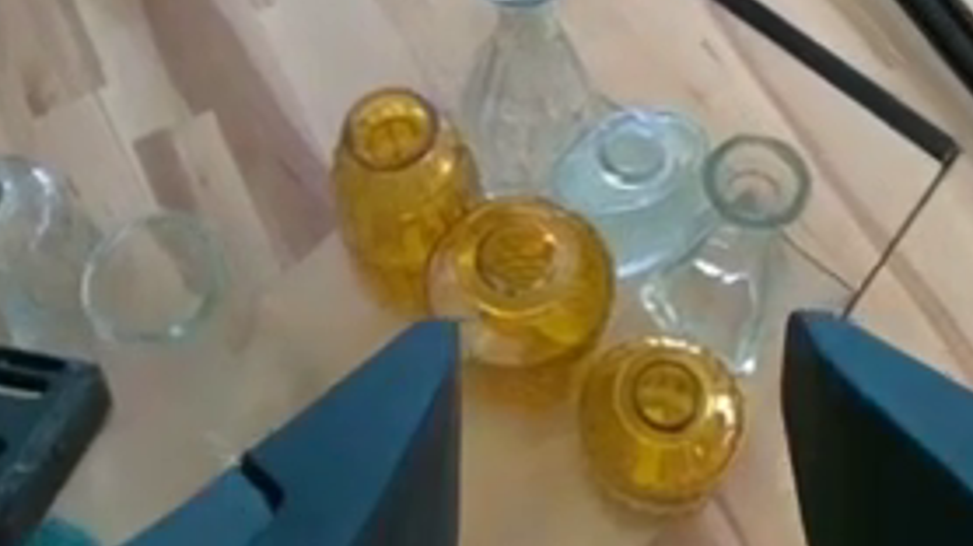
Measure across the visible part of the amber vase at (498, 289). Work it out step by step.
Actual span: about 6.8 cm
Edges: (434, 257), (596, 338)
Apparent span = sqrt((596 - 434)^2 + (338 - 257)^2) = 181 px
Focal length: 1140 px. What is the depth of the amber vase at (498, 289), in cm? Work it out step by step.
Distance = focal length * actual span / apparent span = 1140 * 6.8 / 181 = 42.8 cm
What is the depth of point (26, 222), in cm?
49.3
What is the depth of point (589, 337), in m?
0.426
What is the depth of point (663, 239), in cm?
45.3
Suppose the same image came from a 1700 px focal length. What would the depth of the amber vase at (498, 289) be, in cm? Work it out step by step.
Distance = focal length * actual span / apparent span = 1700 * 6.8 / 181 = 63.9 cm
